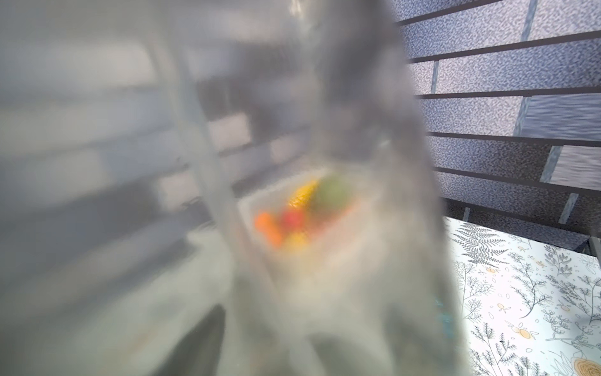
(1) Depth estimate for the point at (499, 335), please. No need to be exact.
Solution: 12 inches.
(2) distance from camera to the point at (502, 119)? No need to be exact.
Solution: 19 inches.
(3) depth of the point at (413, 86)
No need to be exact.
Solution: 23 inches.
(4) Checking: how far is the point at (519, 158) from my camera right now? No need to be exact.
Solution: 19 inches.
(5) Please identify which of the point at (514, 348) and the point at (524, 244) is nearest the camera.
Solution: The point at (514, 348).
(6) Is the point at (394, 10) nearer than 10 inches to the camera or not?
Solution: No.
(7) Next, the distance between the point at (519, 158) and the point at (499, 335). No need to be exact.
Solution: 15 inches.
